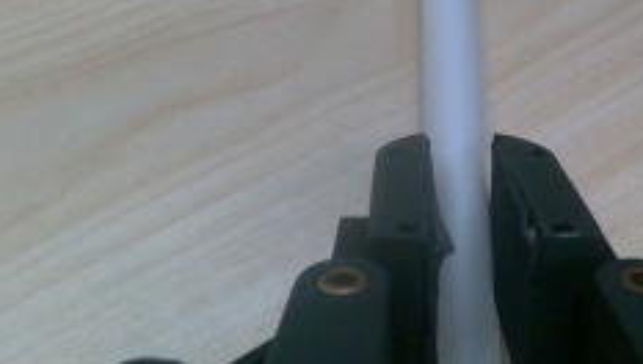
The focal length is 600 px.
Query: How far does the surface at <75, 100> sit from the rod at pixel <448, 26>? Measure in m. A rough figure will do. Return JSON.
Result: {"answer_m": 0.08}
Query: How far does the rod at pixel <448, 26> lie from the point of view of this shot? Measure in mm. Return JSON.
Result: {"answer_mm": 121}
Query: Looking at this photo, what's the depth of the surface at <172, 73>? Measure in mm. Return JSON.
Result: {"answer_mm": 129}
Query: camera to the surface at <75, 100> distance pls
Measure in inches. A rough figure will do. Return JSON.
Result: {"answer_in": 5}
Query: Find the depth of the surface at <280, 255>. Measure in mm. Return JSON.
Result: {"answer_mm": 113}
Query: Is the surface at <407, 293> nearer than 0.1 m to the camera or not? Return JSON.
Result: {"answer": true}
